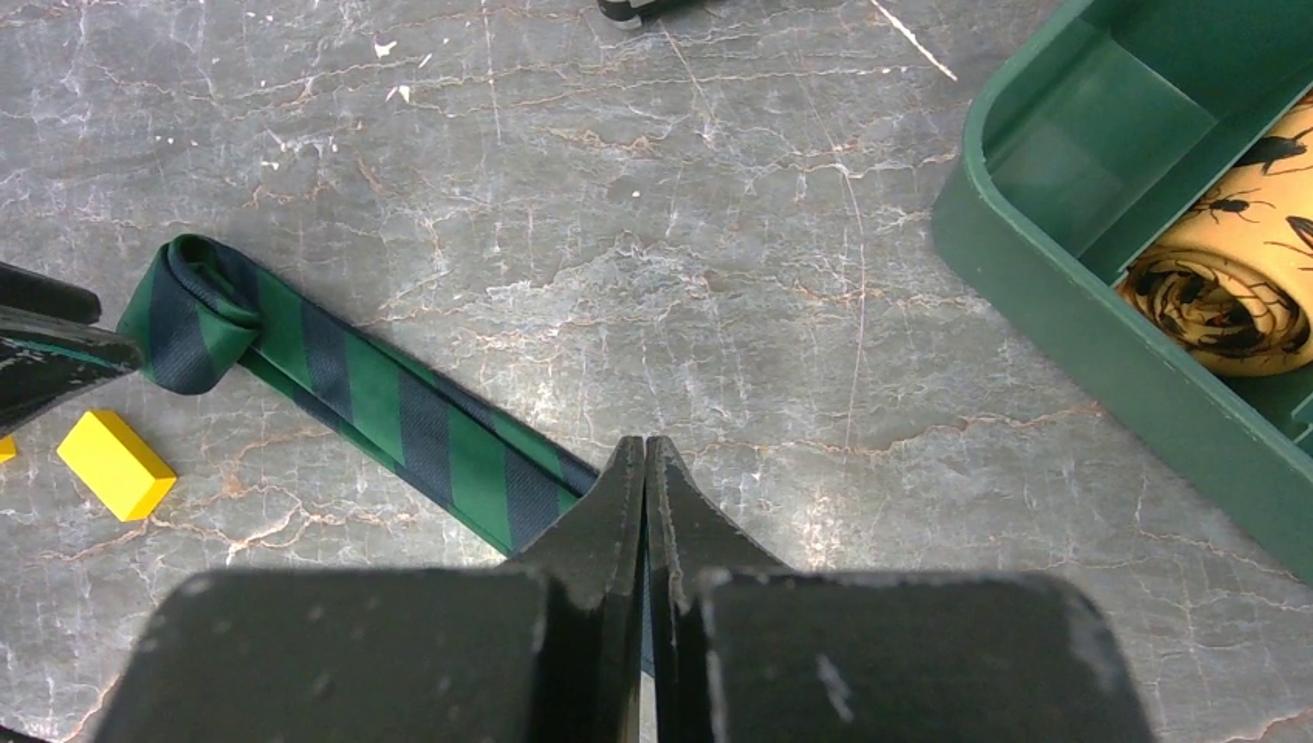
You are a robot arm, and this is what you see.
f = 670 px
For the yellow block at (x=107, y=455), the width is 0.029m.
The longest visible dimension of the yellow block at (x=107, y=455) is 0.054m.
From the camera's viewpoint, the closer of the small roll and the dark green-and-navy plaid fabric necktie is the small roll.
